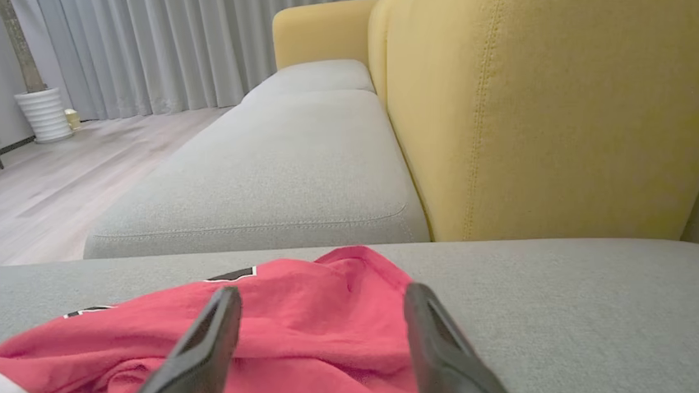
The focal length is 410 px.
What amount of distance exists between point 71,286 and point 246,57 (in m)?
3.599

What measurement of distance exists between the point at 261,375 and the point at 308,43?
9.208 ft

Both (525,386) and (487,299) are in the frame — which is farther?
(487,299)

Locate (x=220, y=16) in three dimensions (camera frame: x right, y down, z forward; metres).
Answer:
(-1.075, -1.479, 3.553)

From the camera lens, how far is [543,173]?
509 mm

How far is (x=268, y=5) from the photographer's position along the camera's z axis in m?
3.559

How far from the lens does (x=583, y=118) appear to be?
1.583ft

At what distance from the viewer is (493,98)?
49.5 cm

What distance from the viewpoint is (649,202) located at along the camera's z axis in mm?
524

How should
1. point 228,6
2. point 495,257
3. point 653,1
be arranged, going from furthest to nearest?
point 228,6 → point 653,1 → point 495,257

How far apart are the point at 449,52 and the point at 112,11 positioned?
388.8 centimetres

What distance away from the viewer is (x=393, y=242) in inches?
23.89

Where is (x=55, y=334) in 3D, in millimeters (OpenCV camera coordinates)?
(-169, 77, 208)

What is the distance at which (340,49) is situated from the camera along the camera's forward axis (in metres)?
2.782

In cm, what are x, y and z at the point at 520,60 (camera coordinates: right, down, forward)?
(18.1, -14.3, 47.4)

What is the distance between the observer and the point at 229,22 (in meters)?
3.589

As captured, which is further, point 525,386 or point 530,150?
point 530,150

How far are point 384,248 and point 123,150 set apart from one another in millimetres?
2617

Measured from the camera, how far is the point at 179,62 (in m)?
3.671

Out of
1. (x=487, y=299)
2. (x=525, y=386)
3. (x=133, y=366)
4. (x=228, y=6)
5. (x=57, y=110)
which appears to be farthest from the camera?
(x=228, y=6)

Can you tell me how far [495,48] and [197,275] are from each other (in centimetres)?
40.2

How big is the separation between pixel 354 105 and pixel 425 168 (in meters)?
0.574

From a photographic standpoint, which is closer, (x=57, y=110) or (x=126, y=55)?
(x=57, y=110)
